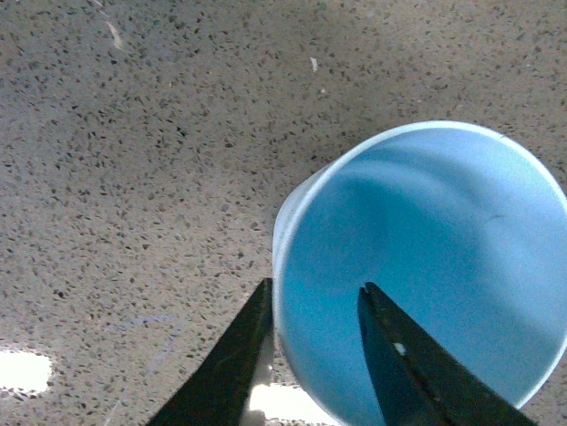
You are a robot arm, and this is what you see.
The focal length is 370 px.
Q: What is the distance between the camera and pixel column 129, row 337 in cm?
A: 16.1 cm
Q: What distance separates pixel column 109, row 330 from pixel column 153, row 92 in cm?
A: 10.6 cm
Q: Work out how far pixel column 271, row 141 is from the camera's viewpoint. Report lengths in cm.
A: 16.3 cm
